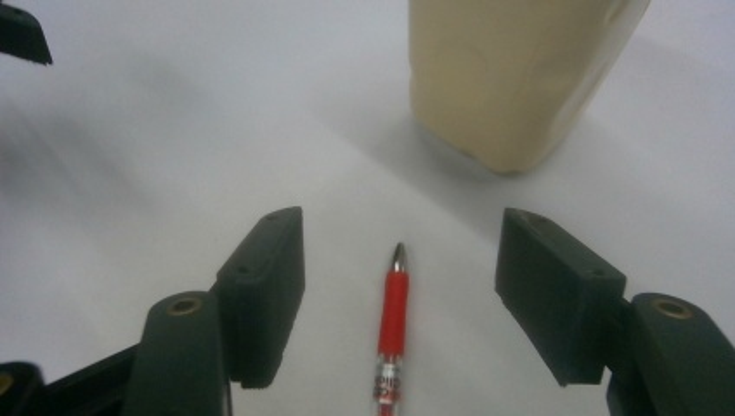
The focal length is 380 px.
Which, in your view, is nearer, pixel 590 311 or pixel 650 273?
pixel 590 311

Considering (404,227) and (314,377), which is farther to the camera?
(404,227)

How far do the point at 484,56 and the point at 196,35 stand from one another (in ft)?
0.801

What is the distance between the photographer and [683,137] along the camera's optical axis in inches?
8.46

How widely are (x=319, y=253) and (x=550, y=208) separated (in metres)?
0.126

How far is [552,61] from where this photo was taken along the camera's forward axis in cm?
13.8

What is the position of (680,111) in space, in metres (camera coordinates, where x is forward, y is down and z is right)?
(0.223, -0.057, 0.187)

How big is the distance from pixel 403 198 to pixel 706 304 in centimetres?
15.1

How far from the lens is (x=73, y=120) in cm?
26.4

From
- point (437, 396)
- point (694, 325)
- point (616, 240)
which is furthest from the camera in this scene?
point (616, 240)

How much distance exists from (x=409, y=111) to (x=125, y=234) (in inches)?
7.33

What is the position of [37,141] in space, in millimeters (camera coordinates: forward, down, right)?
(257, -46, -227)

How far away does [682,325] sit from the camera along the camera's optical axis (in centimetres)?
6.2

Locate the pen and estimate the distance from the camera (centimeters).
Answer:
(392, 316), 17.3 centimeters

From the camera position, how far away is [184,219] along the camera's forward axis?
0.219 metres

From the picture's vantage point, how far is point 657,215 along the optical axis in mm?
195

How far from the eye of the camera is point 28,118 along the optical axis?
0.269 m

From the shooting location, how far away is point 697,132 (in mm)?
216
